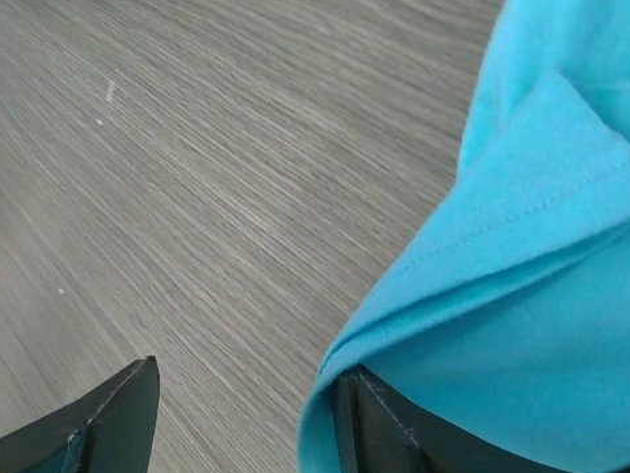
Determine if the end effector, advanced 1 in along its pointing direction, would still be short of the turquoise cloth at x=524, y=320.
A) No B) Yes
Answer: A) No
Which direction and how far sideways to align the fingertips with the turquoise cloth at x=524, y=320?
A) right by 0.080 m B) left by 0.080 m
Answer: A) right by 0.080 m
